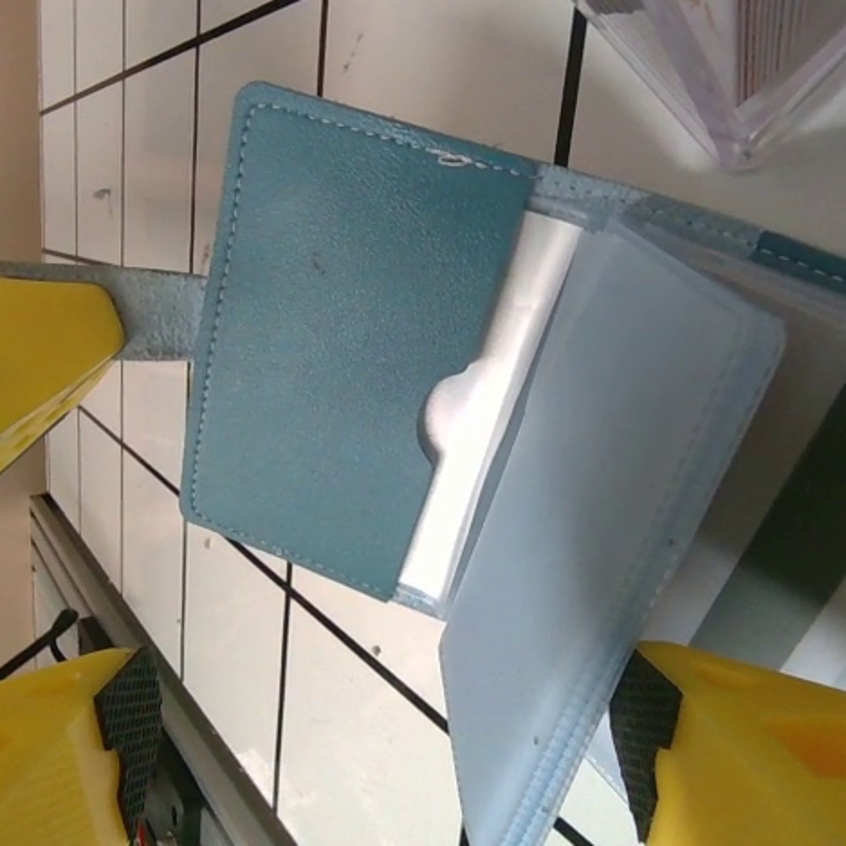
### Which side of the image, left or right, is nearer to the dark flat strip?
Right.

### Were the dark flat strip exchanged with an item placed at the very middle of the picture, in which direction, right or left, would the dark flat strip be carried?
Left.

